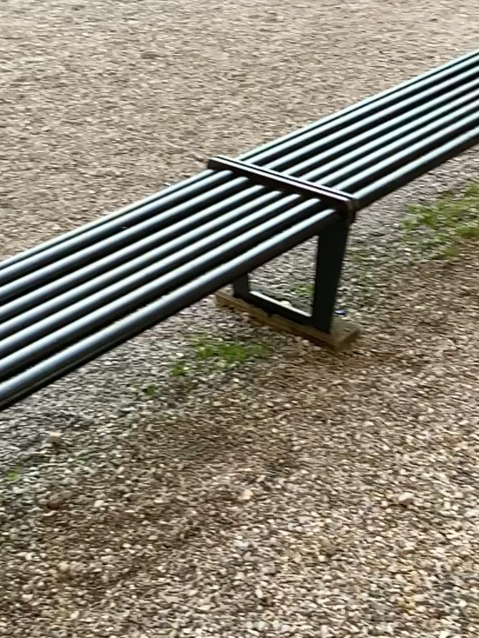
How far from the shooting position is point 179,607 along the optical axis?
6.77 ft

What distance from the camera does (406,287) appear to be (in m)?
3.23

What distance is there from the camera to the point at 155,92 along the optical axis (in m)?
4.90

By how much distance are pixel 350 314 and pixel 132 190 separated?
4.58ft

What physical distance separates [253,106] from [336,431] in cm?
253

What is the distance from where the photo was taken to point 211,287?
2.44 meters

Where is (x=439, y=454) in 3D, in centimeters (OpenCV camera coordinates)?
(50, 34, 247)

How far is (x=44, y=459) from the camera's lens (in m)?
2.51

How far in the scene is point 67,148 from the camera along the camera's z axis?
4.41 metres

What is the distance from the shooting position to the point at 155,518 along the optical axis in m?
2.31

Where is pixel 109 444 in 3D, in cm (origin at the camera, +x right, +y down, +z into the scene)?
(-34, 32, 255)

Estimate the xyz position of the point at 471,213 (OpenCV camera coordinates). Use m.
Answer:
(0.87, -0.40, 3.67)

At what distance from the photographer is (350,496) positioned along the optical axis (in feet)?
7.70

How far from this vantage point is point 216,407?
2.69 m
